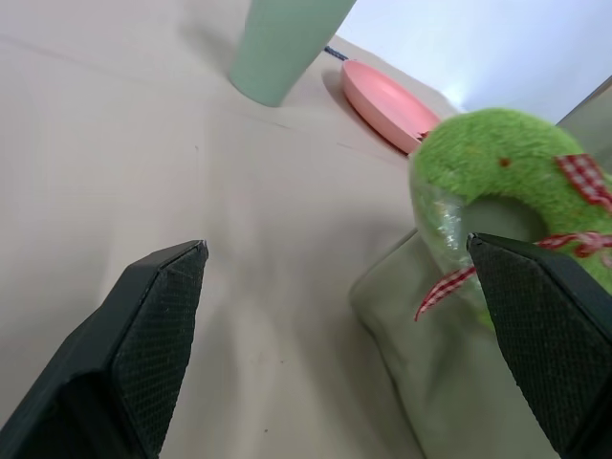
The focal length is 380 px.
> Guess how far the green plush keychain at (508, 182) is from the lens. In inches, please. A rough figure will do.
5 inches.
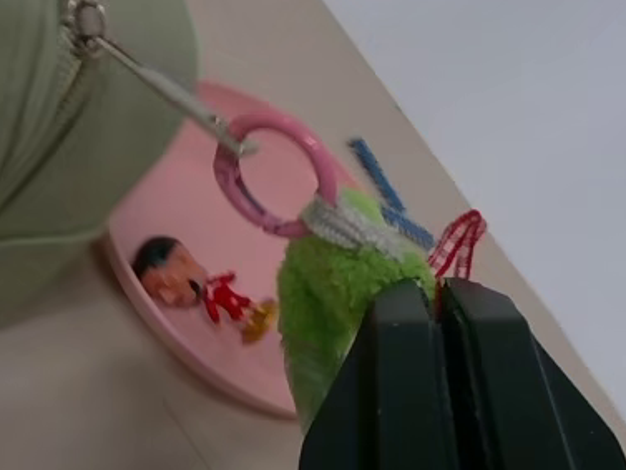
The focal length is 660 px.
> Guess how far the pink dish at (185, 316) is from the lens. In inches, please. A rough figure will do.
12 inches.
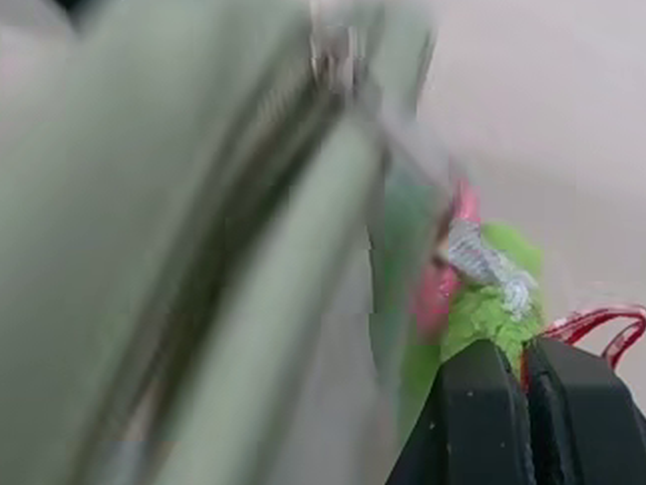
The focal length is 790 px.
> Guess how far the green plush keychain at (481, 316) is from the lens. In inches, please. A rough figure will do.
4 inches.
